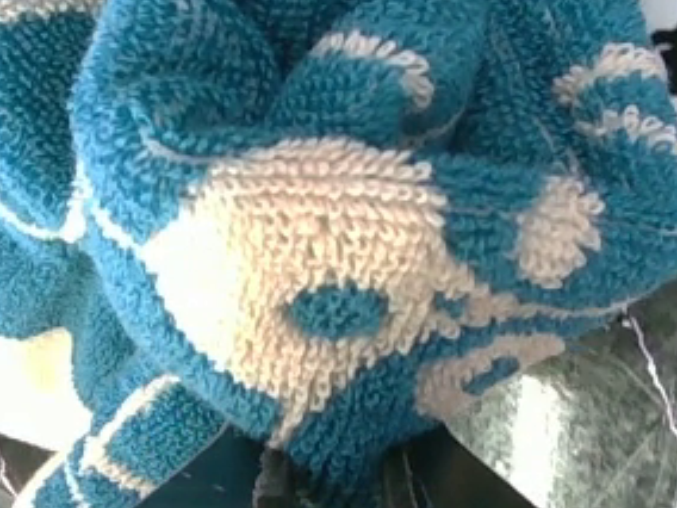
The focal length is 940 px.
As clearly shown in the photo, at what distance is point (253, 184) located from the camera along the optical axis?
0.087 metres

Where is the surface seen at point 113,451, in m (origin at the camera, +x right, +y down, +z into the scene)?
(-0.036, 0.032, 0.151)

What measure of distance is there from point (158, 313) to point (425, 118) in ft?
0.111

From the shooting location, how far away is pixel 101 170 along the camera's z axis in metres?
0.091

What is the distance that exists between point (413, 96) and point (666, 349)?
0.073m

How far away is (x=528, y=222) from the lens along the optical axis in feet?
0.299

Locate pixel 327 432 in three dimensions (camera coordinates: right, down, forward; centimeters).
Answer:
(-0.1, 1.9, 10.1)

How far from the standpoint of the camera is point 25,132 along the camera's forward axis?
0.116 meters

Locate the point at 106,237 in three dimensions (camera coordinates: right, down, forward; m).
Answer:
(-0.023, -0.002, 0.093)

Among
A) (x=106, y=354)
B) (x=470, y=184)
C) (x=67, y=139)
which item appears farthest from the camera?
(x=106, y=354)

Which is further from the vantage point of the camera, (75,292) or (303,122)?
(75,292)

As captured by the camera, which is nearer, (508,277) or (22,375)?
(508,277)

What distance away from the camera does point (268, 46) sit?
0.334ft

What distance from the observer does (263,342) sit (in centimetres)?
9.3

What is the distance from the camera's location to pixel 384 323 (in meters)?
0.092

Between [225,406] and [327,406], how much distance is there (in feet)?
0.036

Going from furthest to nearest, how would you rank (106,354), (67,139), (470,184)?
1. (106,354)
2. (67,139)
3. (470,184)

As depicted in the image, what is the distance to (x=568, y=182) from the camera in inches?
3.72

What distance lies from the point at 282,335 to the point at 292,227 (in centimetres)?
1.2

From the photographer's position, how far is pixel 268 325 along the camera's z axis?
0.301 feet

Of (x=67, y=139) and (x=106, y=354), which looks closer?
(x=67, y=139)

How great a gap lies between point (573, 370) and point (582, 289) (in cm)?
6.4
